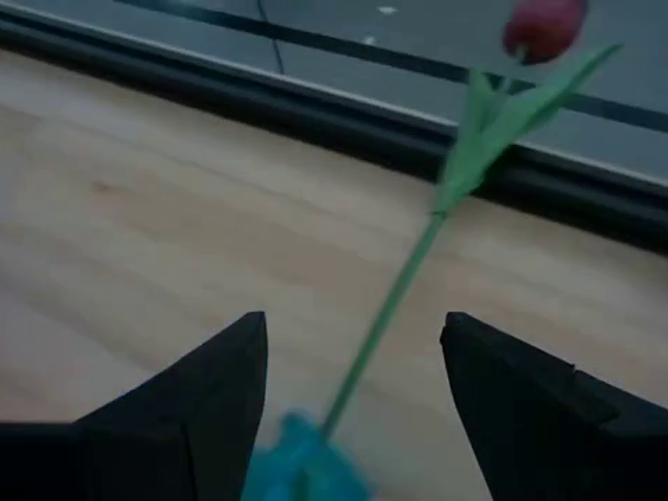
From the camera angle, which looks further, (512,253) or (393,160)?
(393,160)

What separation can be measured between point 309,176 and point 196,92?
0.08 m

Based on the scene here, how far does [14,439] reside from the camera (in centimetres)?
3.4

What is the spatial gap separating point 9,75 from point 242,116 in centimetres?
16.2

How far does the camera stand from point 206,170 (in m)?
0.23

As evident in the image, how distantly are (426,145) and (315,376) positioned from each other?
0.376 feet

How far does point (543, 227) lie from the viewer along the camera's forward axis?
20.2 cm

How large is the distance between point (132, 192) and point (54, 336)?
0.254 feet

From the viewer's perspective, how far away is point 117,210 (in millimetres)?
219

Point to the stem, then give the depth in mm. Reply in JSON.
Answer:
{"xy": [390, 313], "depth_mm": 187}

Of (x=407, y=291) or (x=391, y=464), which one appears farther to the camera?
(x=407, y=291)

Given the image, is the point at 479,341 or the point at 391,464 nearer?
the point at 479,341

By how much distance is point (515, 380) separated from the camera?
75 millimetres

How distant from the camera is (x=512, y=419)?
0.08 m

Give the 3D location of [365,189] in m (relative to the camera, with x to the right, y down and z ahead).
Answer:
(0.015, -0.029, 0.217)

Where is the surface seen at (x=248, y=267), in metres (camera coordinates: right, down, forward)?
(-0.039, 0.008, 0.201)

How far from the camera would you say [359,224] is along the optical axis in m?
0.21

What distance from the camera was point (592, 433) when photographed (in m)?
0.06

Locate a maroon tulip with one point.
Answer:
(542,28)
